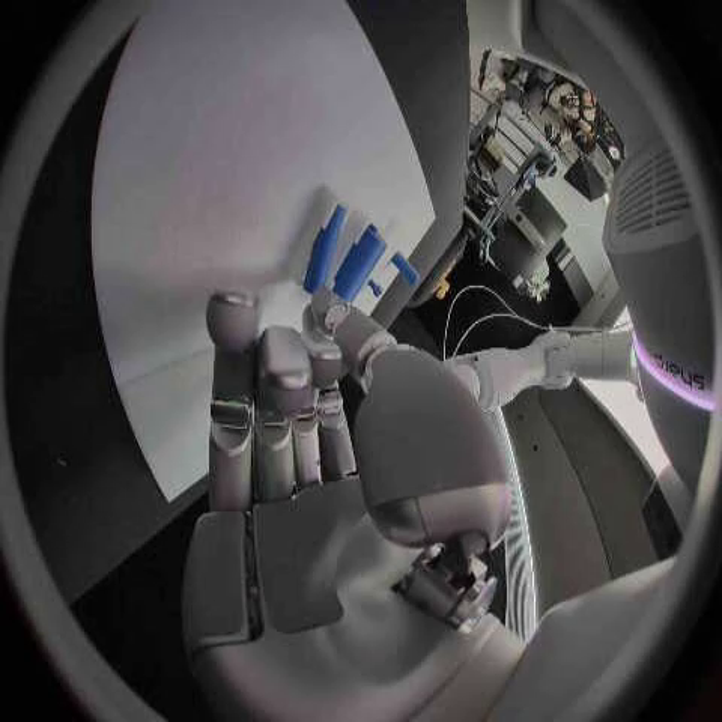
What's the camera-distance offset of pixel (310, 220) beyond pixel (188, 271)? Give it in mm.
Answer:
45
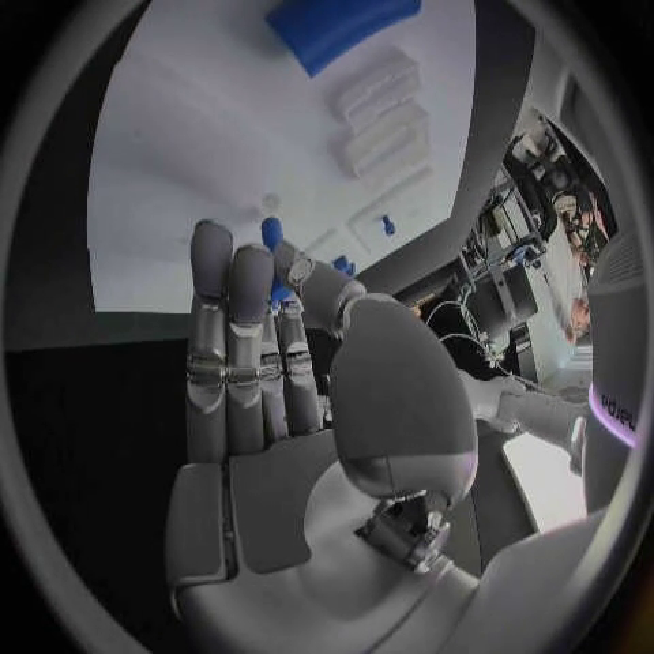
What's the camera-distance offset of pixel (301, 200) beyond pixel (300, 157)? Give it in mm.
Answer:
39
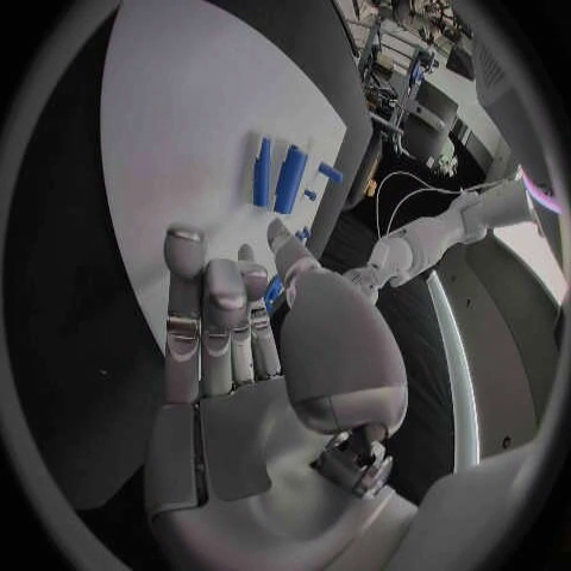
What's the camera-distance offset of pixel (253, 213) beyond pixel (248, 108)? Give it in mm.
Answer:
86
